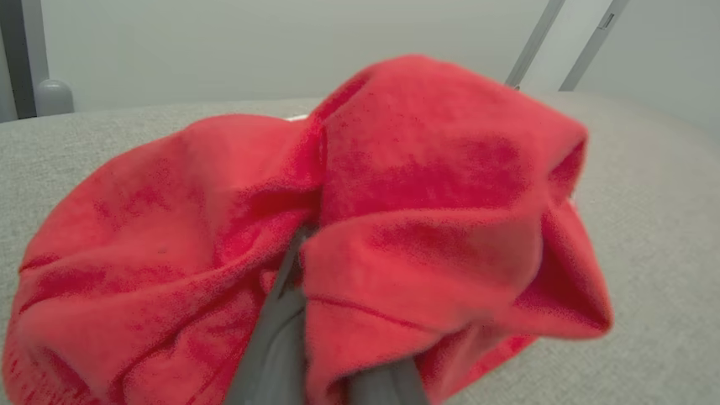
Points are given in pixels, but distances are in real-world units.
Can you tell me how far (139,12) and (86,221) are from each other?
0.47 m

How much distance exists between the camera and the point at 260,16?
1.914ft

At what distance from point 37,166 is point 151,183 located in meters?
0.14

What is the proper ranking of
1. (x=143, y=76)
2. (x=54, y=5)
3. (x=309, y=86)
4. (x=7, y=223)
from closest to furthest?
(x=7, y=223), (x=54, y=5), (x=143, y=76), (x=309, y=86)

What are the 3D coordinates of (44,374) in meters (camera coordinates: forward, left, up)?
(0.103, 0.086, -0.047)

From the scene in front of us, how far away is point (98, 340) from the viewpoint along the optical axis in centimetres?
9.2

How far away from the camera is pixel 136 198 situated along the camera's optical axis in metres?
0.12

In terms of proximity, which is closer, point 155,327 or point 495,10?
point 155,327

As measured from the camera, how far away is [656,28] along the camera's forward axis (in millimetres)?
912

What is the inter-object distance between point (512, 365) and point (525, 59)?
111.9cm

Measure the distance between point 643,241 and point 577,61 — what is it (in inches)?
36.61

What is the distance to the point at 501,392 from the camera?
0.16 meters

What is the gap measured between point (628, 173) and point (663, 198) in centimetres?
3.6

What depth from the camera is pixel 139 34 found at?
49.5 cm

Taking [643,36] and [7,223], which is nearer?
[7,223]

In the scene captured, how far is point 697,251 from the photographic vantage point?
11.93 inches

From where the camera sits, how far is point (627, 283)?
24.0cm

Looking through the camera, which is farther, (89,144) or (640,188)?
(640,188)

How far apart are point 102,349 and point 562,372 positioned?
0.17 metres

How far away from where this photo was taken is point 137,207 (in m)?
0.12

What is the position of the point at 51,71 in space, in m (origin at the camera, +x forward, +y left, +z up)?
(0.454, 0.362, 0.155)

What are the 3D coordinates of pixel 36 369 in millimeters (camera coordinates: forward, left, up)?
(104, 90, -46)

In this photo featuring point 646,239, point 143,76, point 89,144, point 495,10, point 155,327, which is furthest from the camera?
point 495,10
